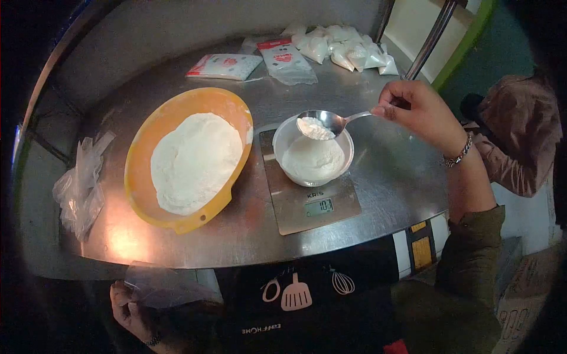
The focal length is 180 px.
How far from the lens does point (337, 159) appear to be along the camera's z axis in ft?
0.897

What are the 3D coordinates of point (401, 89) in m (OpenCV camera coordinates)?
(0.128, -0.108, 0.159)

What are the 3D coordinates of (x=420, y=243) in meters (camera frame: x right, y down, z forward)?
(1.004, 0.464, 1.087)

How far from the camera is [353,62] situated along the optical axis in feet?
1.371

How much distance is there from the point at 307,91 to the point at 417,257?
1373mm

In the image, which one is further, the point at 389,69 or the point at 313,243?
the point at 389,69

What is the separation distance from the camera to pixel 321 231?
0.286m

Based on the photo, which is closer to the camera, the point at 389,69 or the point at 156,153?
the point at 156,153

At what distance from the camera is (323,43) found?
1.310ft

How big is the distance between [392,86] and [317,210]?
0.214 metres

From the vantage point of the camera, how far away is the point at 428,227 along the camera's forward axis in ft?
3.863

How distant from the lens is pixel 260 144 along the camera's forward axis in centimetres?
33.0

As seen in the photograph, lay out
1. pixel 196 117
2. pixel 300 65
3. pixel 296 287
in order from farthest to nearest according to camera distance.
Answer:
pixel 300 65 → pixel 196 117 → pixel 296 287

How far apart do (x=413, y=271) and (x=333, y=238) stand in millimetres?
1259

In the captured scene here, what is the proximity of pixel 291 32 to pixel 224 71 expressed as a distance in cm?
29.2

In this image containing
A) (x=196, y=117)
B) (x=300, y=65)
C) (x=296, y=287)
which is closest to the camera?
(x=296, y=287)

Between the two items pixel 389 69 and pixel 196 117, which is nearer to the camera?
pixel 196 117

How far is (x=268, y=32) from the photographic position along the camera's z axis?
0.462 metres

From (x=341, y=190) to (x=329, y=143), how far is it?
8.2 centimetres

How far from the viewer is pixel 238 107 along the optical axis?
24.6 cm

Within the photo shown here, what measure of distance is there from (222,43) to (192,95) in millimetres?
375

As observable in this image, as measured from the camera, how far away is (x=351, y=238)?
285 millimetres

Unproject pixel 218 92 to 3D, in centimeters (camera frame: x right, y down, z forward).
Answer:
(-11.7, -14.9, 25.0)
